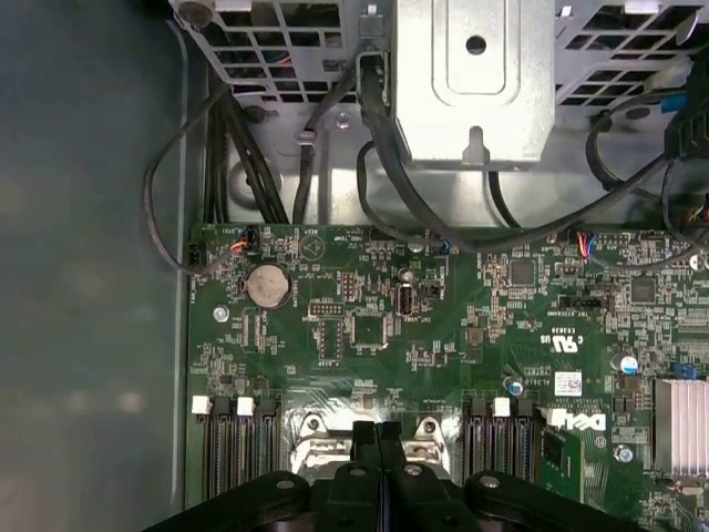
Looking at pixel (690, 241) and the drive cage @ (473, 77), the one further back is pixel (690, 241).
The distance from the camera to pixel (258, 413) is 8.0 in.
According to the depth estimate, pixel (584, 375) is 8.2 in from the camera.
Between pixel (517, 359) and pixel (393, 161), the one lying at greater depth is pixel (517, 359).
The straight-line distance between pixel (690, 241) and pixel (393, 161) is 6.1 in.
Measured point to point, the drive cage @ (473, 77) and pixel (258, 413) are 6.5 in apart.
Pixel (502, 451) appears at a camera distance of 8.1 in.
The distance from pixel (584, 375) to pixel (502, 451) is 2.1 in.
